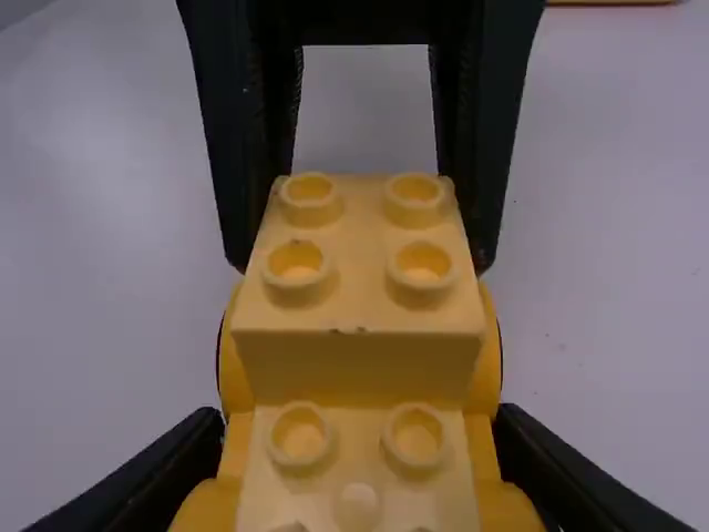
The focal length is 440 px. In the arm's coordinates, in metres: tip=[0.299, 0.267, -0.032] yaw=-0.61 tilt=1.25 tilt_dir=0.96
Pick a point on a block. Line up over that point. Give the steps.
Block: pixel (360, 249)
Spot straight below the gripper: (359, 430)
Error right in the image ≈ 0.000 m
Error up in the image ≈ 0.007 m
Image right, in the arm's axes = (cos(yaw), sin(yaw)) = (cos(-0.61), sin(-0.61)) = (0.820, -0.573)
Image up, in the arm's axes = (-sin(yaw), cos(yaw)) = (0.573, 0.820)
Move = error right · image right + error up · image up = 0.000 · (0.820, -0.573) + 0.007 · (0.573, 0.820) = (0.004, 0.006) m
New position = tip + move = (0.299, 0.267) + (0.004, 0.006) = (0.303, 0.273) m
Distance to move = √(0.004² + 0.006²) = 0.007 m
Lined up to begin with (within 0.02 m)? 0.007 < 0.02, so yes
